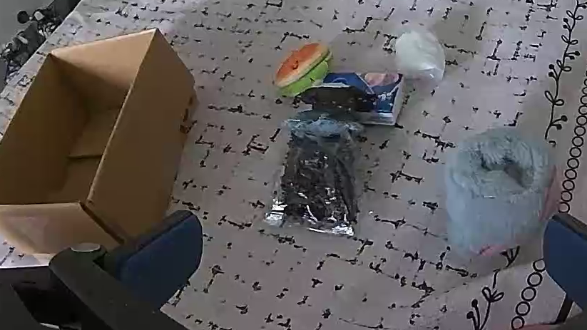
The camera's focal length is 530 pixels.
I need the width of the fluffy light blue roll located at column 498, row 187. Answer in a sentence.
For the fluffy light blue roll located at column 498, row 187, the width is 2.7 inches.
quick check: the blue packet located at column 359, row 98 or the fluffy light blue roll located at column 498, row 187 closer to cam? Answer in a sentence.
Of the blue packet located at column 359, row 98 and the fluffy light blue roll located at column 498, row 187, the camera is closer to the fluffy light blue roll.
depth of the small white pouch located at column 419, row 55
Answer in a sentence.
Measured from the camera, the small white pouch located at column 419, row 55 is 18.2 inches away.
